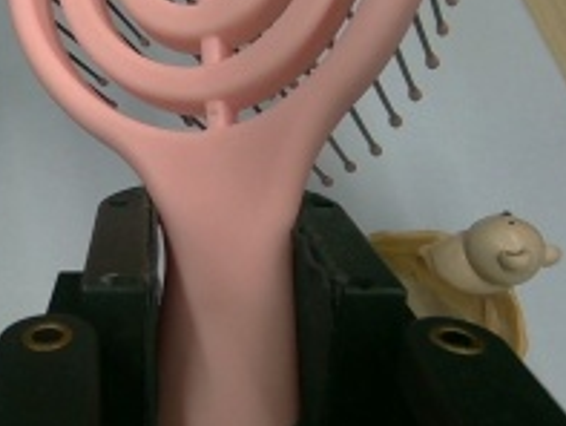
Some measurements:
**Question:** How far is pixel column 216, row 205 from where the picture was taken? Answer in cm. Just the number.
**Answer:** 7.5

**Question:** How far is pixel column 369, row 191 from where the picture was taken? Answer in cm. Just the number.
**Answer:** 35.5

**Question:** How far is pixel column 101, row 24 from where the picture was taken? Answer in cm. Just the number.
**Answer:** 7.9

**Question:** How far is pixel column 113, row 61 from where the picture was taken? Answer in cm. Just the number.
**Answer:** 7.9

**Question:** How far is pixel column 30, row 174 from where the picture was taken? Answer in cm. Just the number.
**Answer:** 29.6

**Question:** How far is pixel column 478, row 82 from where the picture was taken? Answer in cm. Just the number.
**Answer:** 40.6

